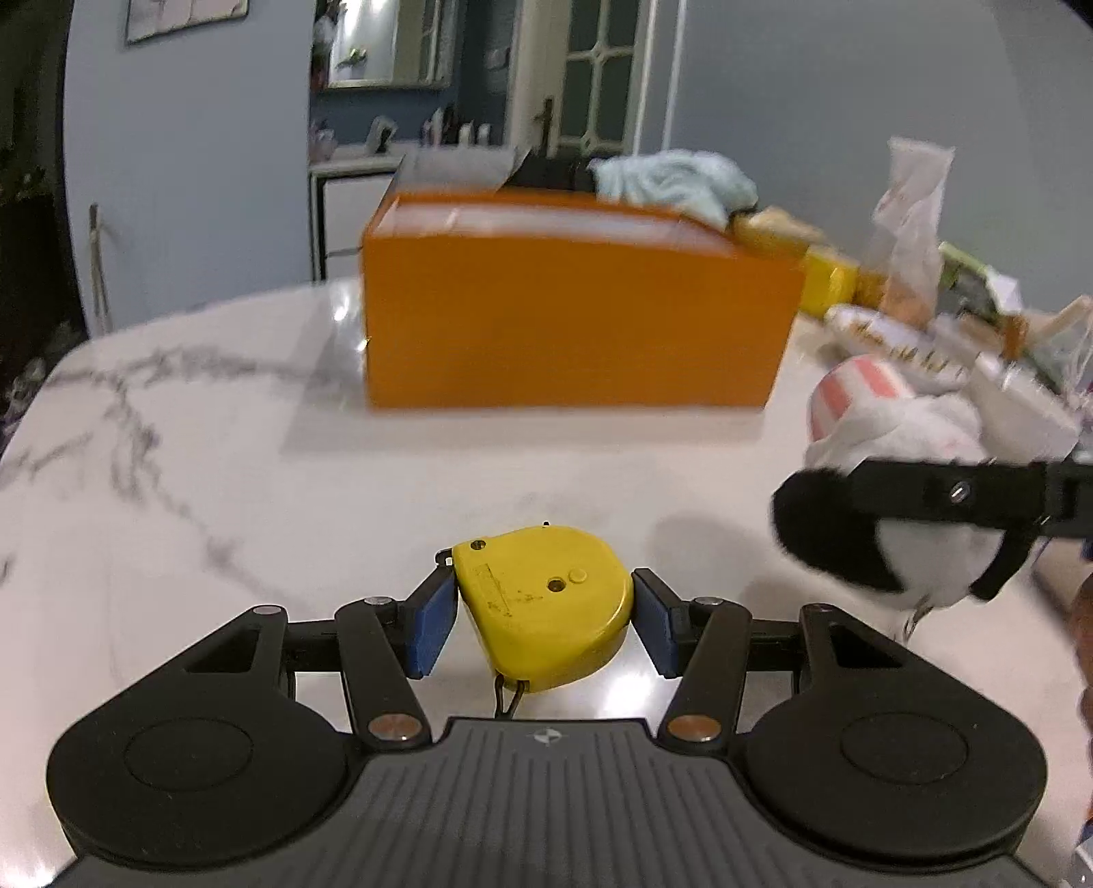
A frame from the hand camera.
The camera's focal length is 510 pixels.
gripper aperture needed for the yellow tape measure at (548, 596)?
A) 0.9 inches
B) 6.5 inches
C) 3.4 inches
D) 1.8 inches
D

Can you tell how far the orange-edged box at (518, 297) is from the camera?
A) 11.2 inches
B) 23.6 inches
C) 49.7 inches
A

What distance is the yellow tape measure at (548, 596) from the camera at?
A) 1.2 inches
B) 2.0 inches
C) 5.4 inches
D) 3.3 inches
C

